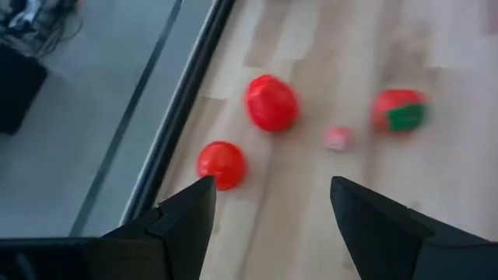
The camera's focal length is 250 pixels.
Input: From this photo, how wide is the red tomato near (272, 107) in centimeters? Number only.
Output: 6.1
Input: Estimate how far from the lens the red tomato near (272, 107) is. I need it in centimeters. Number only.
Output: 26.1
